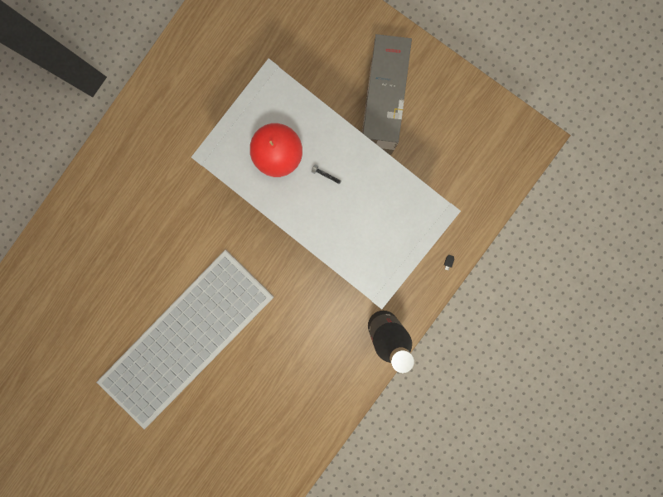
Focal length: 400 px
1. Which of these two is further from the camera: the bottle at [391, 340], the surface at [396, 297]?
The surface at [396, 297]
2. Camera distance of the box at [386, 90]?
Approx. 0.663 m
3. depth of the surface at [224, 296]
Approx. 0.750 m
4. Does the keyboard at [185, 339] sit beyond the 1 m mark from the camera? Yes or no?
No
